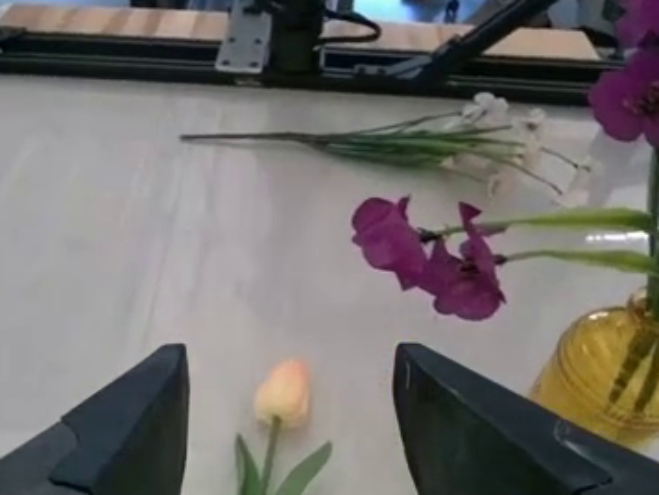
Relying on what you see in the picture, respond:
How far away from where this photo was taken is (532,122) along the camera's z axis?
1.857 ft

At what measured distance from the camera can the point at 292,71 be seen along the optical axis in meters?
0.657

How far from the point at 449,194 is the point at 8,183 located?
396 mm

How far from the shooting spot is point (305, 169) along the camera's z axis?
22.14 inches

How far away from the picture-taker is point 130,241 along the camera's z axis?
469 mm

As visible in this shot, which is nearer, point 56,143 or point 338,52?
point 56,143

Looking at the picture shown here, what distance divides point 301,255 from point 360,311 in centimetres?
7.0

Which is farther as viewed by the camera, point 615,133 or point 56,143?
point 56,143

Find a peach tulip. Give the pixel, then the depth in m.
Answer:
(281, 390), 0.354 m

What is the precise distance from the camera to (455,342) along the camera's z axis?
0.434 m

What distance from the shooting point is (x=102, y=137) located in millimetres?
567

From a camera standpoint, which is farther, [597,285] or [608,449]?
[597,285]

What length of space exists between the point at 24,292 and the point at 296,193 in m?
0.243

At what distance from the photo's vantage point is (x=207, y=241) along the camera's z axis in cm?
47.9

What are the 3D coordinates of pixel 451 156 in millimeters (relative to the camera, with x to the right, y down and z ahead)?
(108, -83, 574)

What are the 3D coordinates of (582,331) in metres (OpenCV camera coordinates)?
(0.128, 0.044, 0.328)

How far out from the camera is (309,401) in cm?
35.9

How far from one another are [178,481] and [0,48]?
2.347 ft
